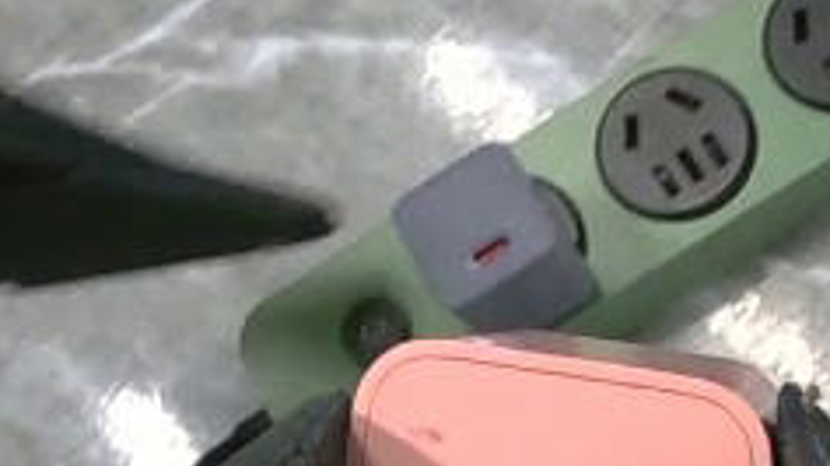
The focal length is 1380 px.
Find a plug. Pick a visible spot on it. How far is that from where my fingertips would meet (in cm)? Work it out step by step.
Where the fingertips would meet: pixel (558, 433), depth ≈ 14.9 cm
Plug: pixel (492, 243), depth ≈ 27.3 cm
Forward = object depth − fingertip depth = 27.3 − 14.9 = 12.4 cm
Right of the fingertips ≈ -1.8 cm
Down from the fingertips ≈ -2.2 cm
Distance = √(forward² + right² + down²) = √(12.4² + (-1.8)² + (-2.2)²) = 12.7 cm
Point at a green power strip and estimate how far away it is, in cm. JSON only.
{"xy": [313, 338], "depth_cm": 31.5}
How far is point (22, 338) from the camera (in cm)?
36.4
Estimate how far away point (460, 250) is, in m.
0.27
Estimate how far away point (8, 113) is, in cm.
23.8
